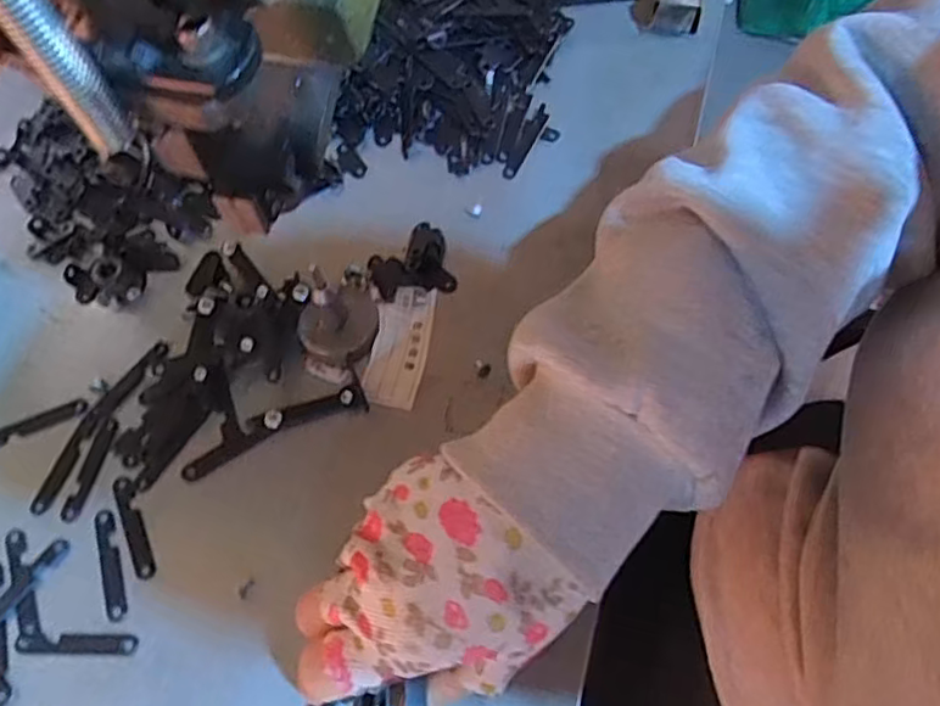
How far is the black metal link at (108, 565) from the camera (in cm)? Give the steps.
Endpoints: (103, 510), (118, 621)
Real size ~ 5.0 cm
Size in the image = sqrt((118 - 103)**2 + (621 - 510)**2) = 112 px
Focal length ~ 750 px
Depth = focal length * real size / size in the image = 750 * 5.0 / 112 = 33.5 cm
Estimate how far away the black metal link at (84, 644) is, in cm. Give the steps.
Endpoints: (14, 644), (138, 644)
Real size ~ 5.2 cm
Size in the image = 138 - 14 = 124 px
Depth = focal length * real size / size in the image = 750 * 5.2 / 124 = 31.5 cm
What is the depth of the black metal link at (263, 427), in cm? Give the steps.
Endpoints: (182, 468), (362, 390)
Real size ~ 9.4 cm
Size in the image = sqrt((362 - 182)**2 + (468 - 390)**2) = 196 px
Depth = focal length * real size / size in the image = 750 * 9.4 / 196 = 36.0 cm
